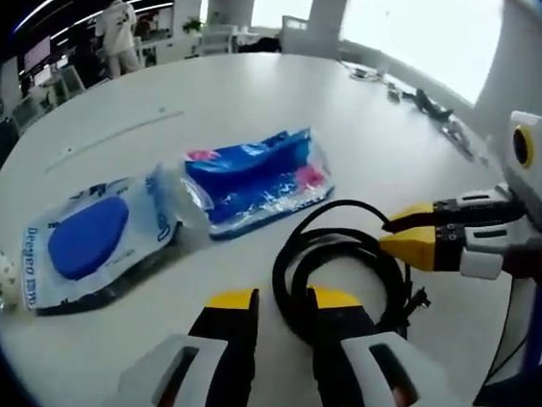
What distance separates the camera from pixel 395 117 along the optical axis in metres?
0.425

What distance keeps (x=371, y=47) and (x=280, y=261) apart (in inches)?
96.40

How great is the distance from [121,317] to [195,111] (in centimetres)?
31.6

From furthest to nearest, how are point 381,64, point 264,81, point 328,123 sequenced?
1. point 381,64
2. point 264,81
3. point 328,123

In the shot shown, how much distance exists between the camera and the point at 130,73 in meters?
0.534

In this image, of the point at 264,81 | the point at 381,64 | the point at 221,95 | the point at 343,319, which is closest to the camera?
the point at 343,319

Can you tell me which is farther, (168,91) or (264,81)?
(264,81)

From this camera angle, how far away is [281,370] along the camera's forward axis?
100 mm

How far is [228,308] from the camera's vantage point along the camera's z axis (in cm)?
8.2

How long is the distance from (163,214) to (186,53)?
312.9 cm

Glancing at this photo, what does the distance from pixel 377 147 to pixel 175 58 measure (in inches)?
119.36

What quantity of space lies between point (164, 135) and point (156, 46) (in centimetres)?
285.9

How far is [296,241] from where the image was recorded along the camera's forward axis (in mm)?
160

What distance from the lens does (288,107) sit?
346 millimetres

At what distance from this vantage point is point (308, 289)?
122mm

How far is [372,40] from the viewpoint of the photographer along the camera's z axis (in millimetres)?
1471

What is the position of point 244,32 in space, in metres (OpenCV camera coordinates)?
(-0.431, -2.602, 2.283)

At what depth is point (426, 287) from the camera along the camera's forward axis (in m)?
0.143

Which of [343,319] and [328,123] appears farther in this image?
[328,123]

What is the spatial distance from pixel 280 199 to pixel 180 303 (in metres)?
0.123

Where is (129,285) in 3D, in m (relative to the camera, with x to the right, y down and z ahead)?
(-0.111, 0.063, 0.121)

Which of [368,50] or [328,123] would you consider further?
[368,50]

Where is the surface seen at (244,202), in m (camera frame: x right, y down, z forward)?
(-0.023, -0.001, 0.177)
